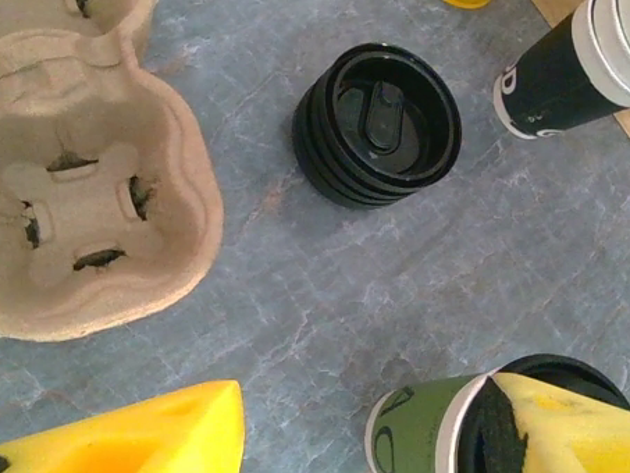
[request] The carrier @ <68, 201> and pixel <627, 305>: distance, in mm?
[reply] 421
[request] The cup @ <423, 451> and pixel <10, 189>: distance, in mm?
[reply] 221
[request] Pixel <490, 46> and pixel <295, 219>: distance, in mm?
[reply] 239
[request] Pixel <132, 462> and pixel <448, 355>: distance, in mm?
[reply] 314
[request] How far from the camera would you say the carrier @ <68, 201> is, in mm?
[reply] 258
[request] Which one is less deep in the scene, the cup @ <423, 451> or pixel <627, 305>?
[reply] cup @ <423, 451>
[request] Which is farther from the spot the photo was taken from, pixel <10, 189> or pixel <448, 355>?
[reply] pixel <448, 355>
